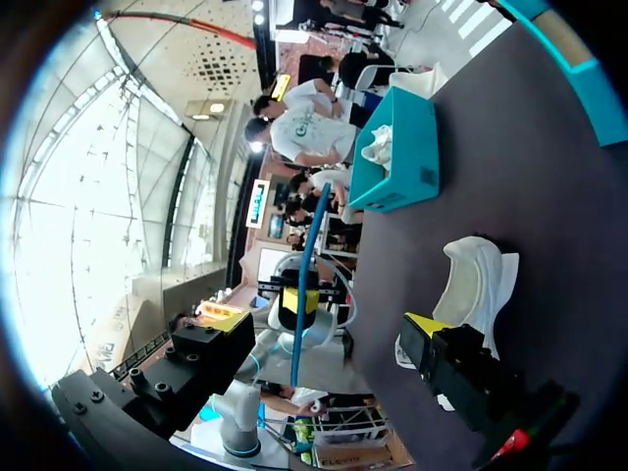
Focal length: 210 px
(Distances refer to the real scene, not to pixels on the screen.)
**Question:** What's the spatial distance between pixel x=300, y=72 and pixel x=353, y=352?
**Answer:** Approx. 268.0 in.

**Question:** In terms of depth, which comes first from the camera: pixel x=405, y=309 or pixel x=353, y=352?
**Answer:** Pixel x=405, y=309.

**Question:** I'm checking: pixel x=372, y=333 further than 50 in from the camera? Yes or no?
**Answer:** No.

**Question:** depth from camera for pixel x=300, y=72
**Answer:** Approx. 181.8 in.

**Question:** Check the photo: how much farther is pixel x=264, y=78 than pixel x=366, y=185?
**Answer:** Approx. 154.7 in.

